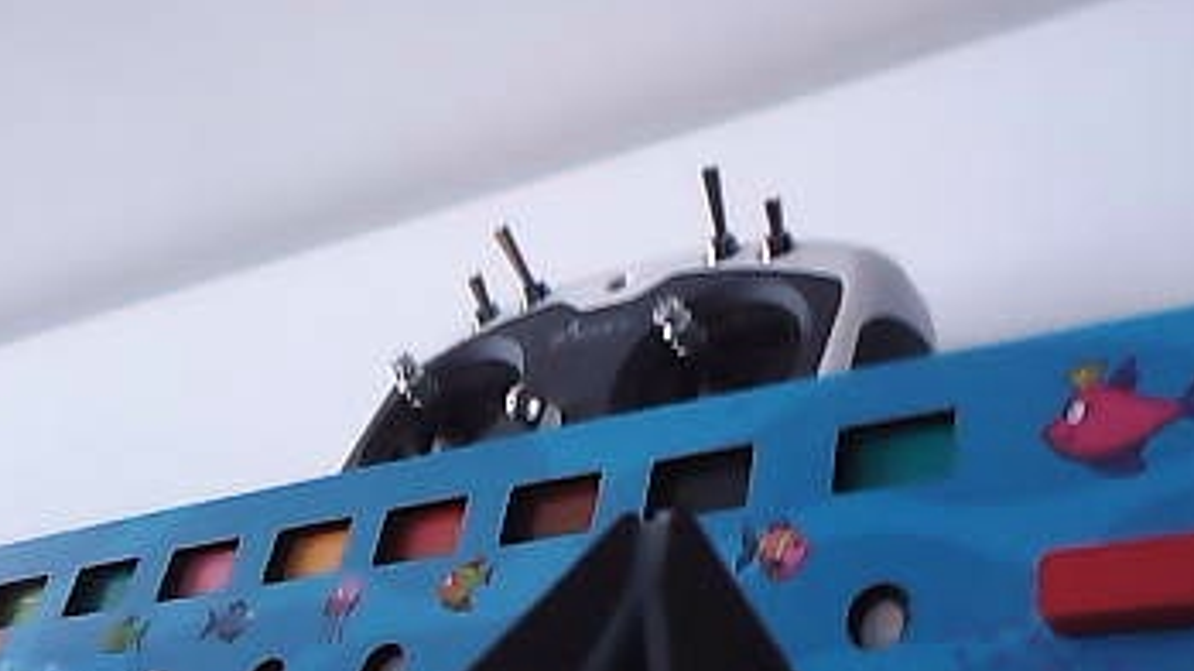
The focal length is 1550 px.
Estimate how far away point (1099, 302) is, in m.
0.423
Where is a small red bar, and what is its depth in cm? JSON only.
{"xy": [1171, 580], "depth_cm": 24.8}
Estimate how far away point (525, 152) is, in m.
0.709
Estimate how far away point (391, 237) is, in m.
0.716
